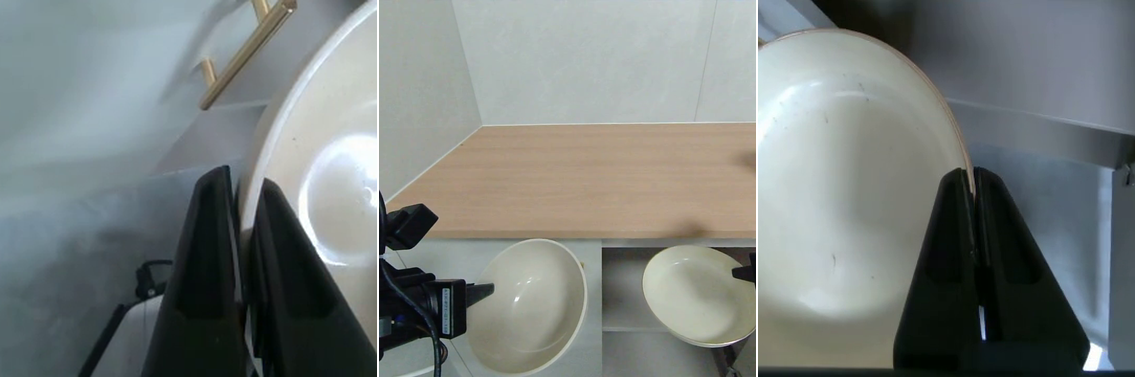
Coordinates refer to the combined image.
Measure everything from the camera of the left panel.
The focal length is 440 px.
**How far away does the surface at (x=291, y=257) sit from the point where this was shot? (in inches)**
Approx. 3.4 in

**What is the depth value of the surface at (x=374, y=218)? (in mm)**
Approx. 159 mm

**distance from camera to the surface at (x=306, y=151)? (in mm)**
Approx. 145 mm

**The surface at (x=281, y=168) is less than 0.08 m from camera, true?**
No

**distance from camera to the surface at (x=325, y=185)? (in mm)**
Approx. 153 mm

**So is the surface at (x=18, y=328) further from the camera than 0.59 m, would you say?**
Yes

